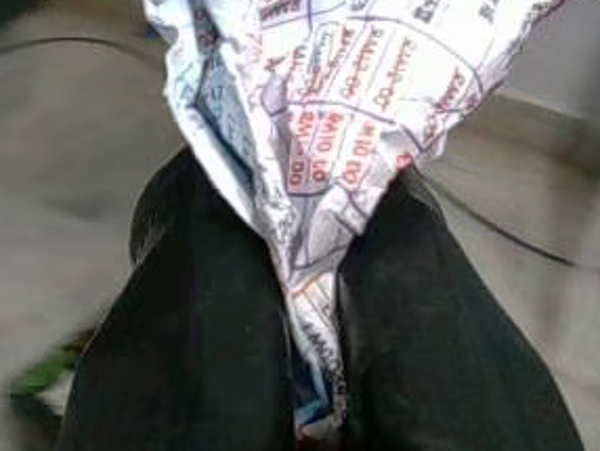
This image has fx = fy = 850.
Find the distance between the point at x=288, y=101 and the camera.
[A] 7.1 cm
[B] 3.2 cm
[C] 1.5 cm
[A]
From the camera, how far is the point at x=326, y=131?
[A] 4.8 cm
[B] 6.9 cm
[B]
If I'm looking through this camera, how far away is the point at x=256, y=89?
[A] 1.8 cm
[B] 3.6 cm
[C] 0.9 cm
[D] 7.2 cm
[D]
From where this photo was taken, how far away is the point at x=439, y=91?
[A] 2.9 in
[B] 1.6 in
[A]
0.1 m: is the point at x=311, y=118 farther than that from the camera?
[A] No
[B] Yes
[A]
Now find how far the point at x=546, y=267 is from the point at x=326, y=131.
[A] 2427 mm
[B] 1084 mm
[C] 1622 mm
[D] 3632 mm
[B]
